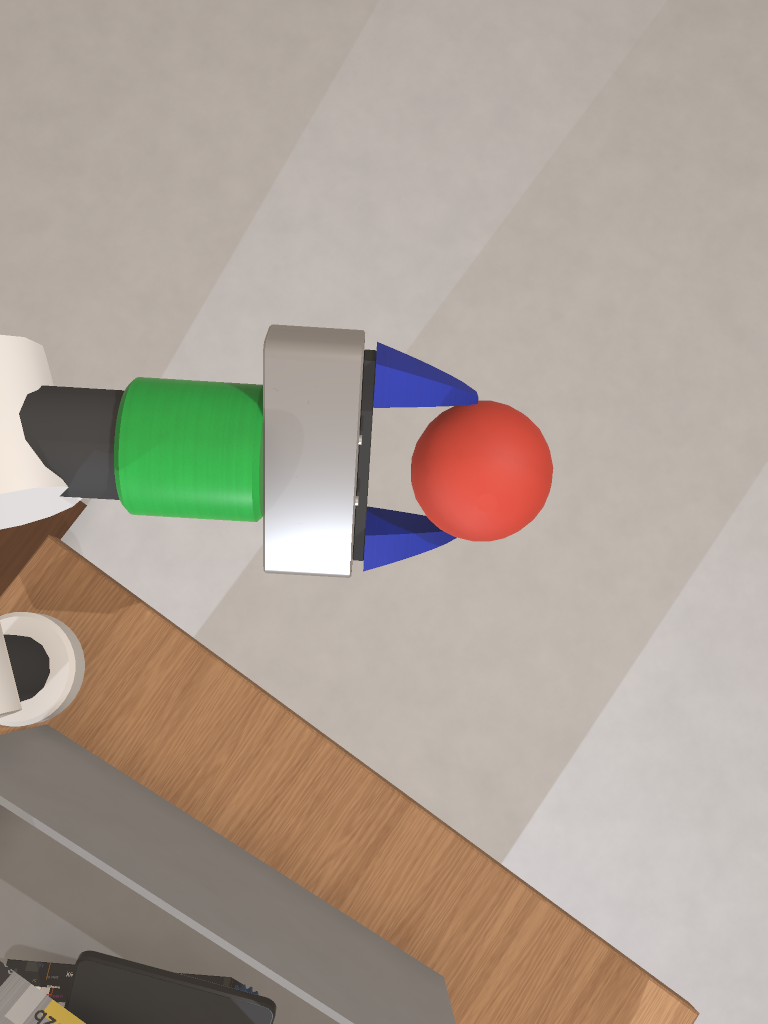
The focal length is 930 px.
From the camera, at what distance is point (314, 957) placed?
0.636 meters

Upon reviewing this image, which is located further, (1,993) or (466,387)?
(1,993)

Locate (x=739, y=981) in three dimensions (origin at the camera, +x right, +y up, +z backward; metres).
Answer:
(0.558, -0.736, -1.451)

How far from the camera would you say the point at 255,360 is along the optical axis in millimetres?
1584

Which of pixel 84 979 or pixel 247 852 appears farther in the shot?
pixel 247 852

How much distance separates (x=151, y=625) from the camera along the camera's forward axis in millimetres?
815

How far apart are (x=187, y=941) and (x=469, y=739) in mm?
784

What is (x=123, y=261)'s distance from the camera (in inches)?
63.19

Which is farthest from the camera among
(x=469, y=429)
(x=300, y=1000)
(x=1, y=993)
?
(x=300, y=1000)

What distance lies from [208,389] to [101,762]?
461 mm

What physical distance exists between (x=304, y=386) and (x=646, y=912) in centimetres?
132.2

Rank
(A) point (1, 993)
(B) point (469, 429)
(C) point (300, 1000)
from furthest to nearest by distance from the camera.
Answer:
(C) point (300, 1000), (A) point (1, 993), (B) point (469, 429)

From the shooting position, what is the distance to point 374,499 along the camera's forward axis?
1553 millimetres

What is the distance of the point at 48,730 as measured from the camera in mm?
784

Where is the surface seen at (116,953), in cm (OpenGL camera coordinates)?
(-22.3, -36.8, -77.1)

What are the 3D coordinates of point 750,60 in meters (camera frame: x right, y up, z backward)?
(0.671, 0.827, -1.694)

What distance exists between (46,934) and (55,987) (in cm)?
8.6

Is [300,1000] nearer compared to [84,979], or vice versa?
[84,979]

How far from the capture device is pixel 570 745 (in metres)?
1.500

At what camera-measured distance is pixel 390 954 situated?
74.8cm

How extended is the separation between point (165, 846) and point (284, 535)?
12.83 inches

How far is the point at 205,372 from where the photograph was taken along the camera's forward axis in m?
1.579

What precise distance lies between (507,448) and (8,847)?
59.9 centimetres
